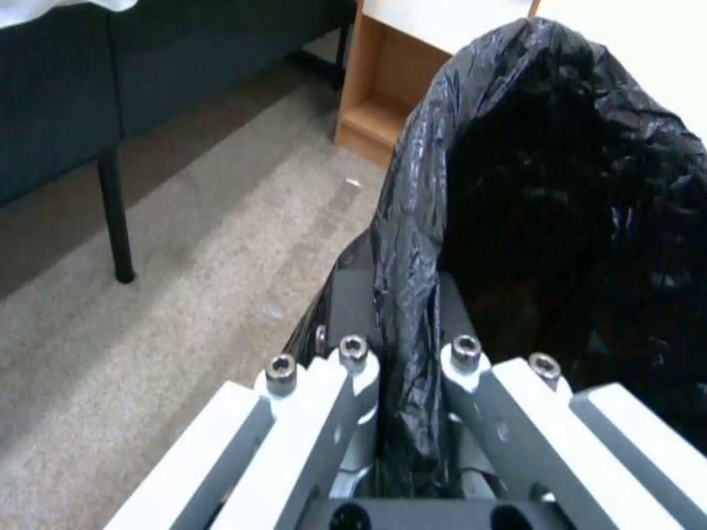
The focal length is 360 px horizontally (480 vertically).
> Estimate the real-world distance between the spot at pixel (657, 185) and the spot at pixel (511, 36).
0.100 metres
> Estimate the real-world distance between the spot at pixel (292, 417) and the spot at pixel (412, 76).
1.239 metres
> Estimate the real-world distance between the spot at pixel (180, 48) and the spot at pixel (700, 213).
0.576 metres
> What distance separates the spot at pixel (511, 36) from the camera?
0.148 metres
